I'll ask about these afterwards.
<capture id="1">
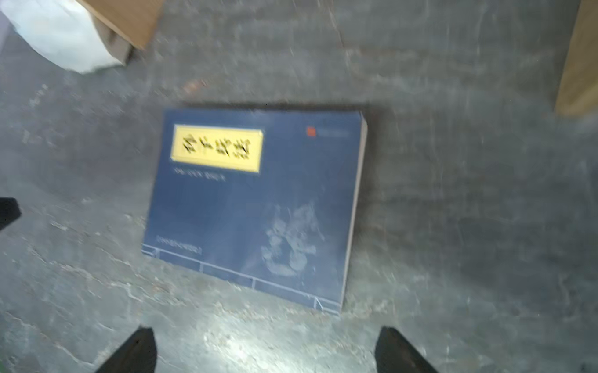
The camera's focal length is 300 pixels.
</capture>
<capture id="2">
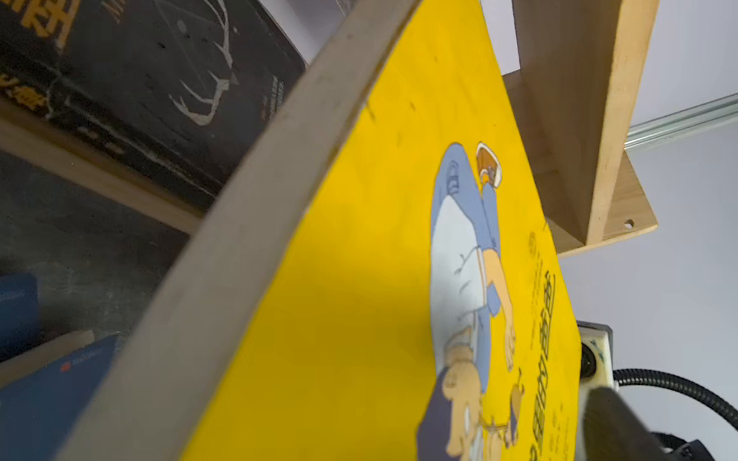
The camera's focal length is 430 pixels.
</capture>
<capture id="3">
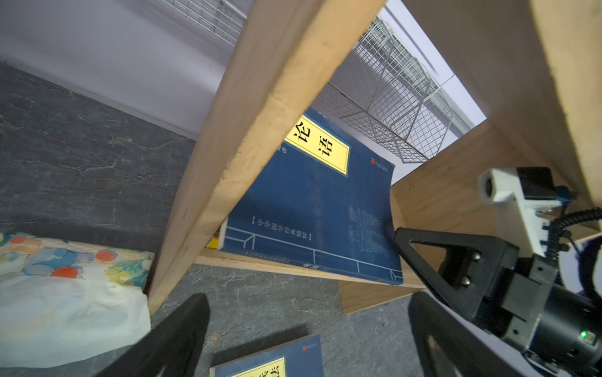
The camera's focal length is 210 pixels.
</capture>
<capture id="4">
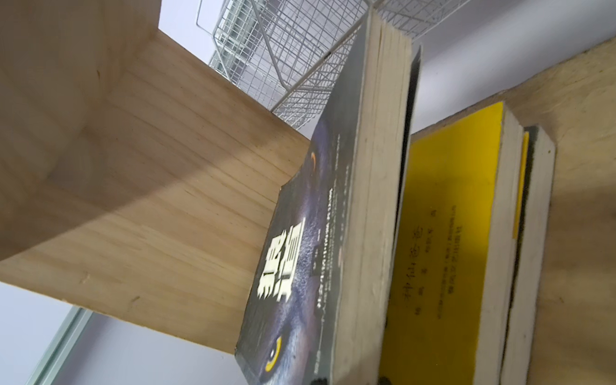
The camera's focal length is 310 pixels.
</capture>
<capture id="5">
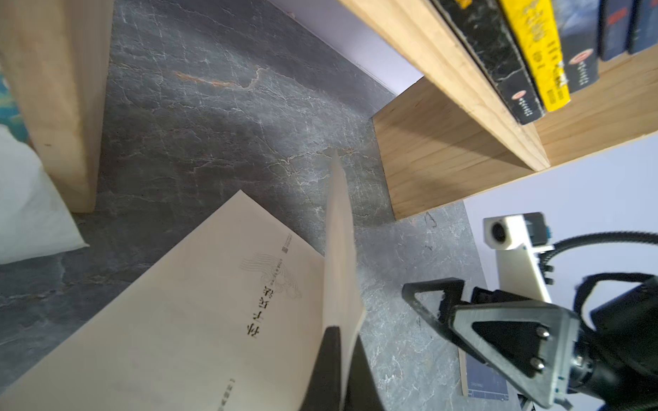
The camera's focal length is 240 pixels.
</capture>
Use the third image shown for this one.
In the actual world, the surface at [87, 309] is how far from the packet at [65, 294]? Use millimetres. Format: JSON {"result_mm": 24}
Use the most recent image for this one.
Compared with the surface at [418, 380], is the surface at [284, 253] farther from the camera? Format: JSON {"result": false}
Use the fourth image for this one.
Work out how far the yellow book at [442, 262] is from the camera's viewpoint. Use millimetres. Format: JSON {"result_mm": 125}
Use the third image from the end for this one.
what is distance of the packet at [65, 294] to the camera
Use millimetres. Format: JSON {"result_mm": 209}
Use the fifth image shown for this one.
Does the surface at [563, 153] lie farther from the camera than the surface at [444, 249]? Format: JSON {"result": false}
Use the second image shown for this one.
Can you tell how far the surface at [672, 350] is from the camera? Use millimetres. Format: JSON {"result_mm": 675}
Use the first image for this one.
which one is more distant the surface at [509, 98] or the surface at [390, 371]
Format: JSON {"result": "surface at [509, 98]"}
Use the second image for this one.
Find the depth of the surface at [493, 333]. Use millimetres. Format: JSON {"result_mm": 124}
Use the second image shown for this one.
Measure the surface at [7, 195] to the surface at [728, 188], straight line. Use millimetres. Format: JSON {"result_mm": 995}
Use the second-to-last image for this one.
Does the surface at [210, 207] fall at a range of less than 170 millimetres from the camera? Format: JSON {"result": false}
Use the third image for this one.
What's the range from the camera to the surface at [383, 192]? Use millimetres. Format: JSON {"result_mm": 244}
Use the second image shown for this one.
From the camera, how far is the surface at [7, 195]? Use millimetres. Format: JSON {"result_mm": 377}
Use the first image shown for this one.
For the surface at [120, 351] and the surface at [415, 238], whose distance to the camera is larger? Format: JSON {"result": "surface at [415, 238]"}
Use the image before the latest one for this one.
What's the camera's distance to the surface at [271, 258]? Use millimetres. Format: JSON {"result_mm": 224}
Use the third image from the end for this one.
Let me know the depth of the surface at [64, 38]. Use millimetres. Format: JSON {"result_mm": 348}
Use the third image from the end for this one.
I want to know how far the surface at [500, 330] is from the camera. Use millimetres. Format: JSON {"result_mm": 153}
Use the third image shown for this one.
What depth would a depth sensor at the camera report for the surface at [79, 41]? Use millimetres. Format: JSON {"result_mm": 354}
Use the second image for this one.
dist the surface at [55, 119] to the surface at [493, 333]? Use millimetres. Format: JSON {"result_mm": 160}
